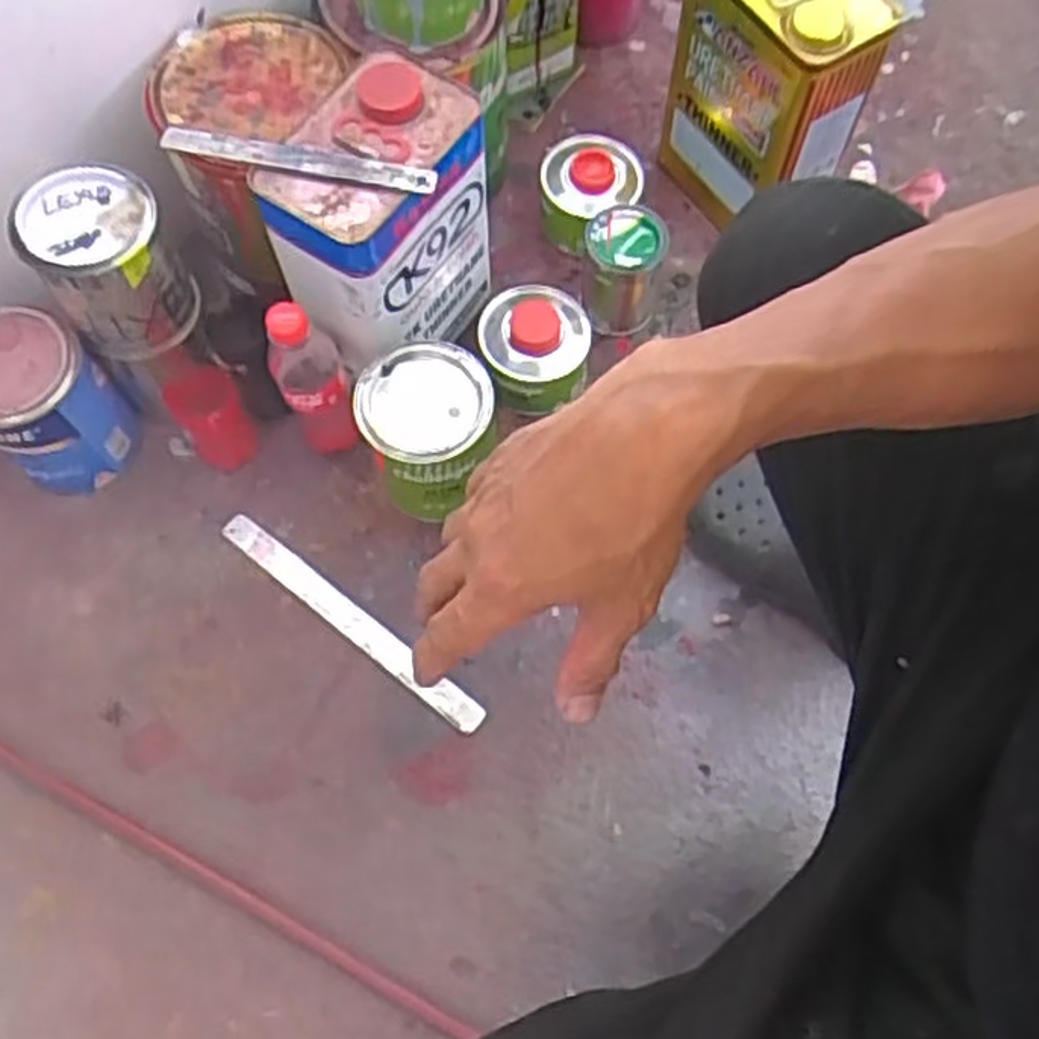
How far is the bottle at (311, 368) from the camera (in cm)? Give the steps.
Edges: (274, 303), (348, 450)
True size ~ 13.4 cm
Size in pixels = sqrt((348 - 274)**2 + (450 - 303)**2) = 165 px
Focal length ~ 980 px
Distance from the camera = focal length * true size / size in pixels = 980 * 13.4 / 165 = 79.6 cm
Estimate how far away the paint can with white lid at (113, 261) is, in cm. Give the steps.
Edges: (44, 175), (180, 335)
True size ~ 16.0 cm
Size in pixels = sqrt((180 - 44)**2 + (335 - 175)**2) = 210 px
Distance from the camera = focal length * true size / size in pixels = 980 * 16.0 / 210 = 74.7 cm
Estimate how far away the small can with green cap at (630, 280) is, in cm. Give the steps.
Edges: (629, 206), (624, 336)
True size ~ 12.0 cm
Size in pixels = sqrt((629 - 624)**2 + (336 - 206)**2) = 130 px
Distance from the camera = focal length * true size / size in pixels = 980 * 12.0 / 130 = 90.5 cm
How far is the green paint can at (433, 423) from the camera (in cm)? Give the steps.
Edges: (426, 343), (426, 524)
True size ~ 15.1 cm
Size in pixels = 524 - 343 = 181 px
Distance from the camera = focal length * true size / size in pixels = 980 * 15.1 / 181 = 81.8 cm
